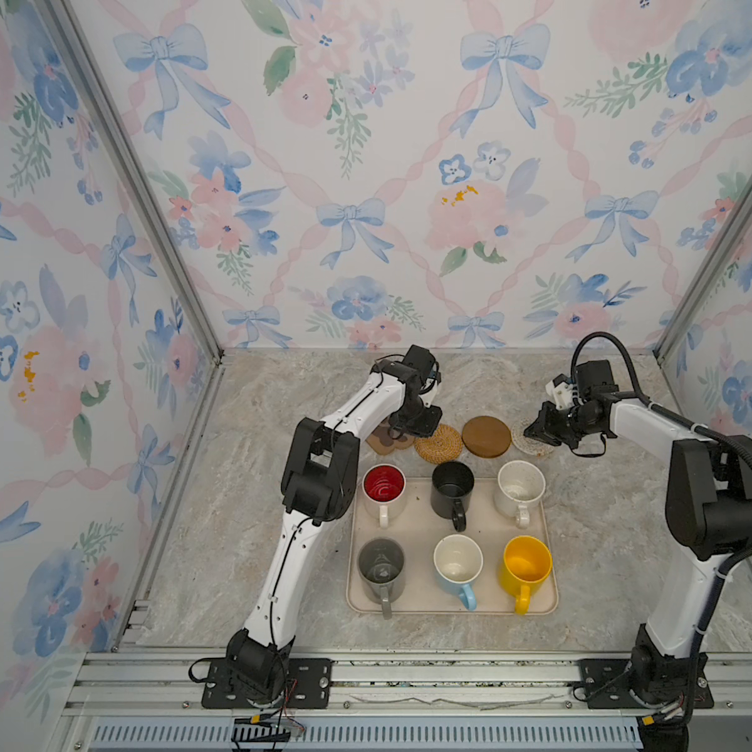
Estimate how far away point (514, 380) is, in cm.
117.4
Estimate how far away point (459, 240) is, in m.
1.026
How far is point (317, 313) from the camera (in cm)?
117.6
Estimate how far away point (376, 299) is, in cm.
114.5
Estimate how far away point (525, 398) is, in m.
1.139
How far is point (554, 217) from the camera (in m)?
0.992
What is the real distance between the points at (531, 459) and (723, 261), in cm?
59.5
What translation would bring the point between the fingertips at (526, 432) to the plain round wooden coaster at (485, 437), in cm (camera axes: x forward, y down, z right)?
5.9, 1.4, -7.8
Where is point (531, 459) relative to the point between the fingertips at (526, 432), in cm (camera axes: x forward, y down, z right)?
2.7, 6.0, 1.9
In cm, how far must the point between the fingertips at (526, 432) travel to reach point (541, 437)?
8.0
